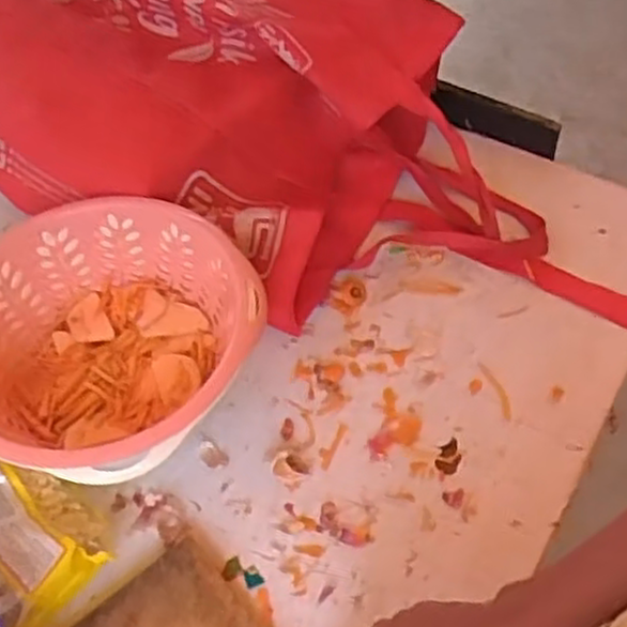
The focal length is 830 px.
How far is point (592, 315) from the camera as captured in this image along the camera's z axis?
73.5 centimetres

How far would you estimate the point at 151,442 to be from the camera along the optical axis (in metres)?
0.603

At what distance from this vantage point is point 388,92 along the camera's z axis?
763mm

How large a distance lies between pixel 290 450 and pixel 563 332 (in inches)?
10.42

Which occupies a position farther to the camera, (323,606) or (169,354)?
(169,354)

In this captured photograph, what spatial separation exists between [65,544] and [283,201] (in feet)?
1.174

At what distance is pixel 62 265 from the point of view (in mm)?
736

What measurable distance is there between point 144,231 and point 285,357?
6.49 inches

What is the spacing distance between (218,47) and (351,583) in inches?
20.43

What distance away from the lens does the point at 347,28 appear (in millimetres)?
771

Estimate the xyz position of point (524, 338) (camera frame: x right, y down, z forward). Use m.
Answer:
(0.187, 0.022, 0.727)

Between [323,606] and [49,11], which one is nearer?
[323,606]

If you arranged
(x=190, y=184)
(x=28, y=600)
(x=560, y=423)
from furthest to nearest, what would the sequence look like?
(x=190, y=184), (x=560, y=423), (x=28, y=600)

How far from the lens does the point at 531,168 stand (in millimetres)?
831

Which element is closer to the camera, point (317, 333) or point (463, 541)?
point (463, 541)

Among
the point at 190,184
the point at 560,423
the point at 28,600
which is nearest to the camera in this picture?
the point at 28,600

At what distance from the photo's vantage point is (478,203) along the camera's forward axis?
0.770 metres

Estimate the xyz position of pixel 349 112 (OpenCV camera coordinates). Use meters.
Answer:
(0.033, -0.186, 0.767)

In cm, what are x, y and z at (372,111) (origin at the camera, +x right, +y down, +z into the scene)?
(5.5, -18.8, 76.9)

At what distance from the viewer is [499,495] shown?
65.3 cm

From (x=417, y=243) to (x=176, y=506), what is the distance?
0.327 meters

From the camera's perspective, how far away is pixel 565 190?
0.816 metres

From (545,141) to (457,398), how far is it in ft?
1.031
